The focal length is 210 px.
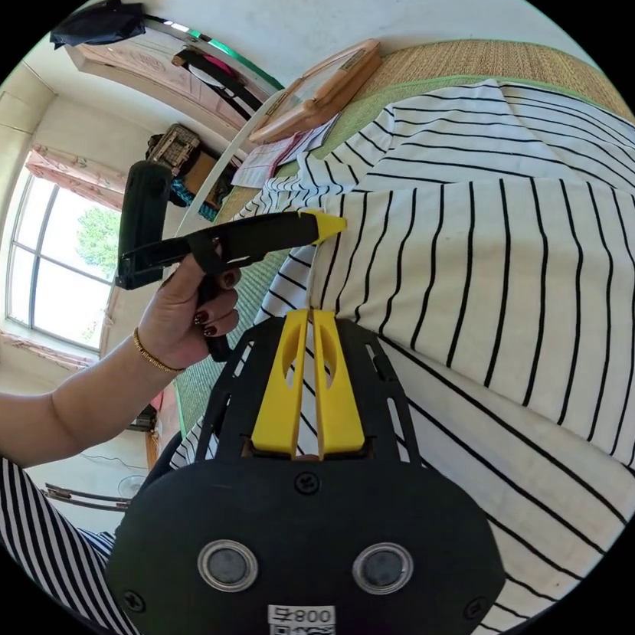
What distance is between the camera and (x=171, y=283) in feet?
0.439

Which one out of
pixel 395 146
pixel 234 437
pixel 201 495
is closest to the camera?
pixel 201 495

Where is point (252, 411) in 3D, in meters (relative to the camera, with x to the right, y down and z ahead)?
(-0.022, 0.032, 0.066)

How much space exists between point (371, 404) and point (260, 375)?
42 mm

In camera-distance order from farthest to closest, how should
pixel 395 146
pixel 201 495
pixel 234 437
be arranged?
pixel 395 146 > pixel 234 437 > pixel 201 495

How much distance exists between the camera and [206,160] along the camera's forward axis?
150.0cm

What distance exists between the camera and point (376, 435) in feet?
0.201

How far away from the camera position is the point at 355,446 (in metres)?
0.059

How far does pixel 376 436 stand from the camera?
0.061m

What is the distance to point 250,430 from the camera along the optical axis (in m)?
0.060

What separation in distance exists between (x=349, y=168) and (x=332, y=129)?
0.663 feet

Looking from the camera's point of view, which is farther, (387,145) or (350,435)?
(387,145)

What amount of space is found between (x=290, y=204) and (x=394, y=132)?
6.79 inches

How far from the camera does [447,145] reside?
0.474 feet

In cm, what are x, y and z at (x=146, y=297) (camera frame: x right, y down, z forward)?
(-241.7, -28.9, 245.7)

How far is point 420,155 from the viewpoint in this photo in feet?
0.538

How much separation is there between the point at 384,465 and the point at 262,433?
3.7cm

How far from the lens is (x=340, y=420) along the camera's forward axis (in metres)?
0.066

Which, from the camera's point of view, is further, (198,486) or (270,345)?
(270,345)

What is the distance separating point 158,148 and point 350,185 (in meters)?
2.039

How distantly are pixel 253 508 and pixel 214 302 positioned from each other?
15.4 centimetres

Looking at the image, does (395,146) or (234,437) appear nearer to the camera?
(234,437)

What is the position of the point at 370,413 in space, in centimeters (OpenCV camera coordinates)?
(1.8, 3.2, 6.8)
